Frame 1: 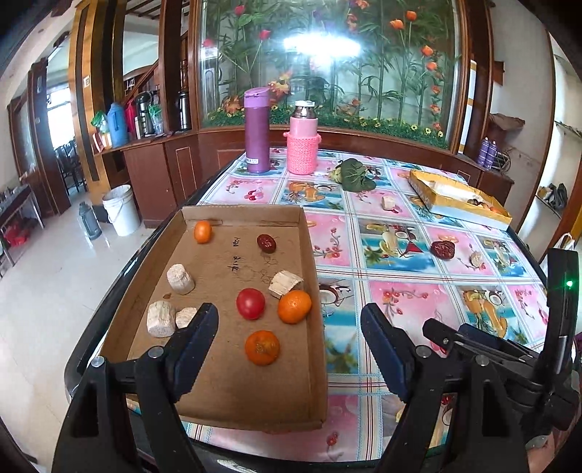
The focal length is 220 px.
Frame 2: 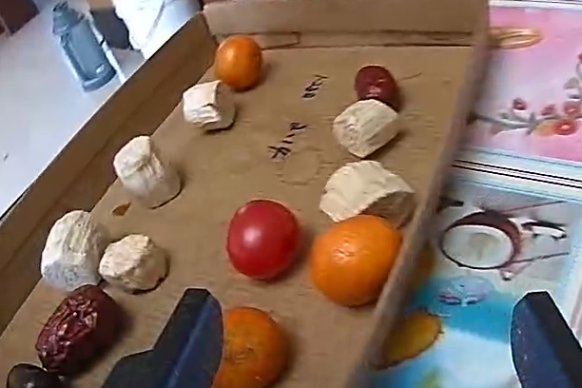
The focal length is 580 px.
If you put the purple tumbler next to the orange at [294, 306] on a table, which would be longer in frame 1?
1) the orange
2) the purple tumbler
2
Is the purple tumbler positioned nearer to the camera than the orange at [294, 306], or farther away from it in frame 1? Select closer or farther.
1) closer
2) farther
2
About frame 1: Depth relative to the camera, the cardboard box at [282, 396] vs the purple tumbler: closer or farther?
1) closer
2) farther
1
